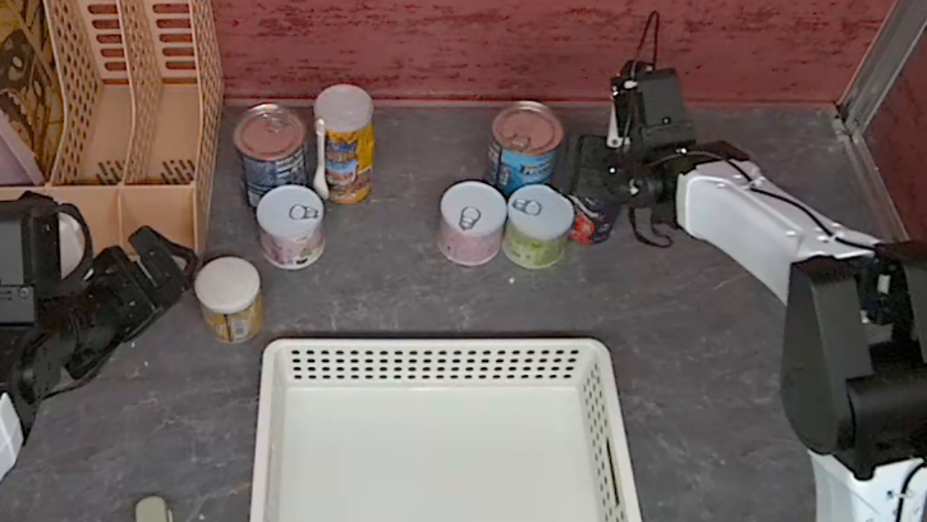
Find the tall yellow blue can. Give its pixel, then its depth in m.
(344, 122), 1.031 m
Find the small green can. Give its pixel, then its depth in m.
(538, 216), 1.045 m
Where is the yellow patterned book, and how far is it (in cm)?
(13, 77), 101.2 cm
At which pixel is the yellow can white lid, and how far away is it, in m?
(228, 289), 0.964 m
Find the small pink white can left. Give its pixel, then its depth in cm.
(290, 218), 104.2 cm
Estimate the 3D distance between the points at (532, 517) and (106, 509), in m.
0.408
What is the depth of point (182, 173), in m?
1.155
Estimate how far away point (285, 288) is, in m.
1.055
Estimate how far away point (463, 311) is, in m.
1.031
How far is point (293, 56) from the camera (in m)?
1.213
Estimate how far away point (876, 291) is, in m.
0.616
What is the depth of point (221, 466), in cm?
91.9
